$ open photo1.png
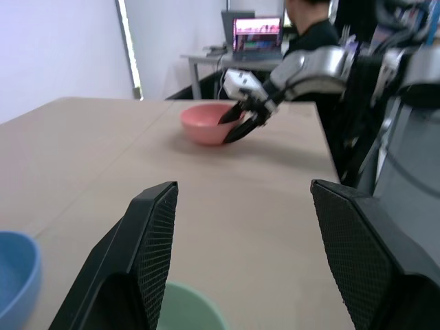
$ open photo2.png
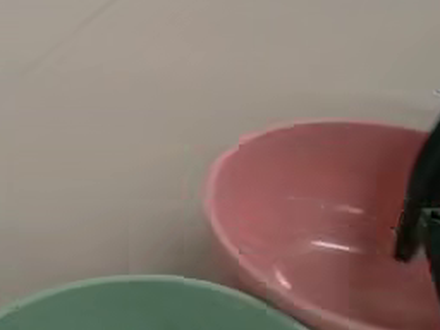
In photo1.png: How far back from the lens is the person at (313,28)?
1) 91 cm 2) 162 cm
1
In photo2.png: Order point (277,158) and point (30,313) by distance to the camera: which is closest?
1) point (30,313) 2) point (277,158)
1
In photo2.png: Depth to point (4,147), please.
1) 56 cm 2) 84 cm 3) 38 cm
3
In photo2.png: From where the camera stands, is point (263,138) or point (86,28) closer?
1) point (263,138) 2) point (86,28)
1
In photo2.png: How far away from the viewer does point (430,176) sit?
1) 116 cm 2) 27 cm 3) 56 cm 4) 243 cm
2
